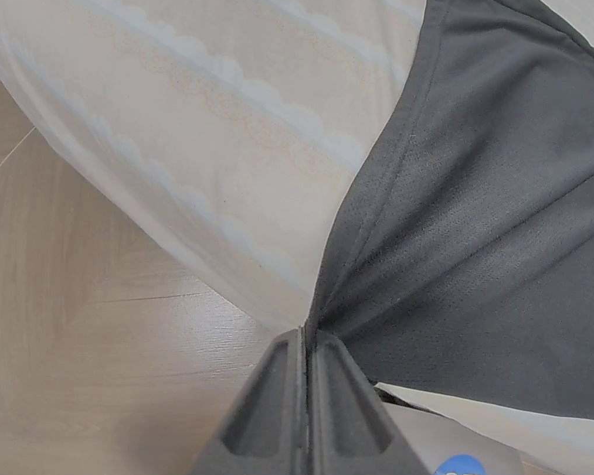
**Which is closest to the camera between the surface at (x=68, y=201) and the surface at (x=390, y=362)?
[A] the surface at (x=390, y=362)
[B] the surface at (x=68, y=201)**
A

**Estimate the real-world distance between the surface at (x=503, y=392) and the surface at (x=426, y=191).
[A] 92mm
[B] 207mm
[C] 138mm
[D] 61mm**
C

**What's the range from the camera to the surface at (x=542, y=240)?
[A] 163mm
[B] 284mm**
A

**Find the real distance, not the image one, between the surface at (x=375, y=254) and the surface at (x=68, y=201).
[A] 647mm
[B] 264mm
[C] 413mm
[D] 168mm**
A

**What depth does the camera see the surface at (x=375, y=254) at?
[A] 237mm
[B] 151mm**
B

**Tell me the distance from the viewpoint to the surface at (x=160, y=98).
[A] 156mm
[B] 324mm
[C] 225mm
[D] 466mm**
A

